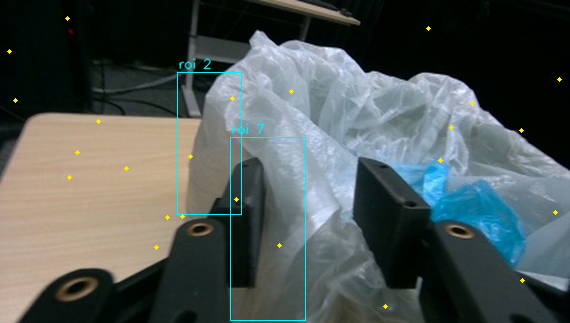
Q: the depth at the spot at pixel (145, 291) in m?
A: 0.06
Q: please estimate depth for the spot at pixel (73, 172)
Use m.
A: 0.34
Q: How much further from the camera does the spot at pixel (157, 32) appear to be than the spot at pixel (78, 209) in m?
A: 1.80
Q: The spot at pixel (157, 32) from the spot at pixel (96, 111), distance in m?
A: 0.81
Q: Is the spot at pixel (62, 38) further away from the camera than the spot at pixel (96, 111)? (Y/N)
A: N.
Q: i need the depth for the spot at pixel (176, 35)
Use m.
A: 2.16
